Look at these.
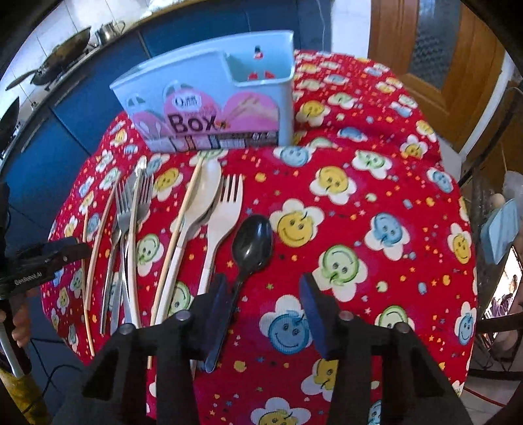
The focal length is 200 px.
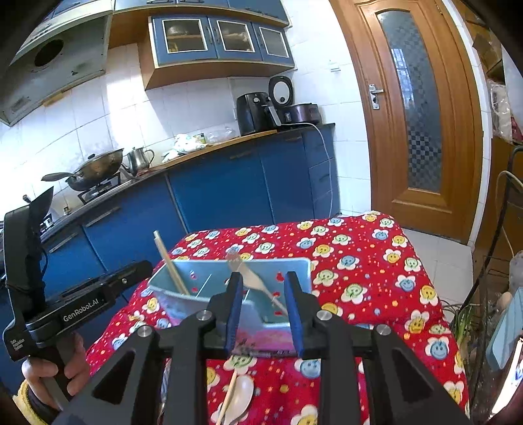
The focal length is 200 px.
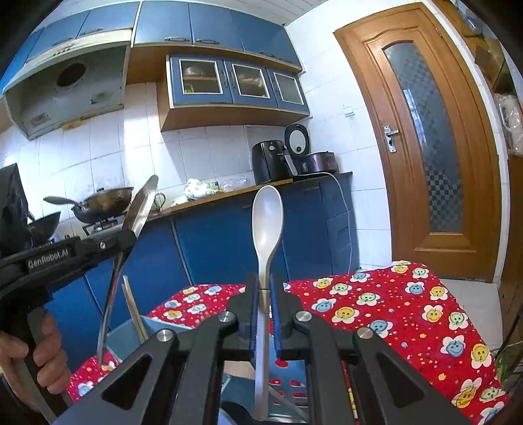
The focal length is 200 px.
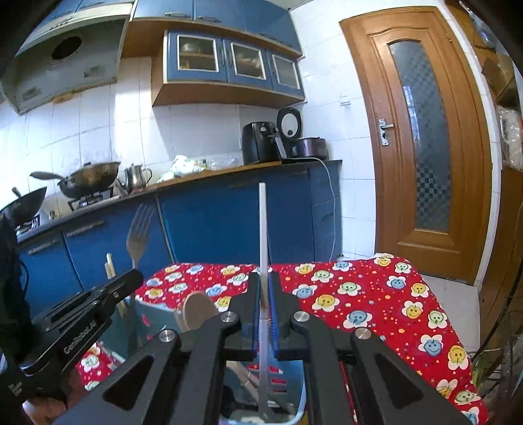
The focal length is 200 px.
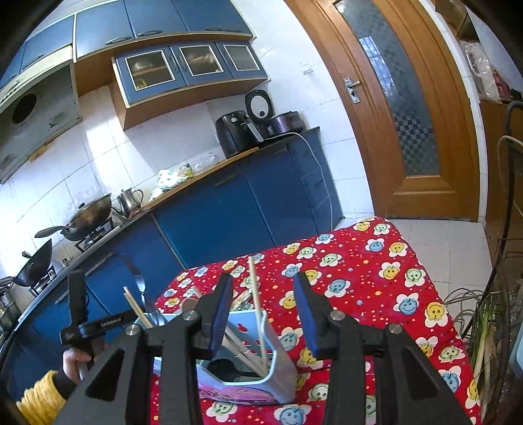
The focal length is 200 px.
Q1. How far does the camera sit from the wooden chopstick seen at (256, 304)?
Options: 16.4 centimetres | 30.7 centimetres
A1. 16.4 centimetres

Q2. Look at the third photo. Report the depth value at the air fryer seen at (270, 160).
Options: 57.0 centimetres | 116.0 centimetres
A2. 116.0 centimetres

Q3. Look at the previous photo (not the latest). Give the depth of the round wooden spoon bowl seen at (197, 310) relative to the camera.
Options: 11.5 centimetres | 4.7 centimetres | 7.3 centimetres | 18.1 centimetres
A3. 11.5 centimetres

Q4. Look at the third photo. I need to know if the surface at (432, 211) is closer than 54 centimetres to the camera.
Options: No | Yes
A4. No

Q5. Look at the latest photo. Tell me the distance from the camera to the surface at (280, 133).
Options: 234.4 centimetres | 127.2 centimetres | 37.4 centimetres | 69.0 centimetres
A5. 127.2 centimetres

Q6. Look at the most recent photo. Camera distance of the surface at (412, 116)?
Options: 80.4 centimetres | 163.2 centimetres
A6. 80.4 centimetres

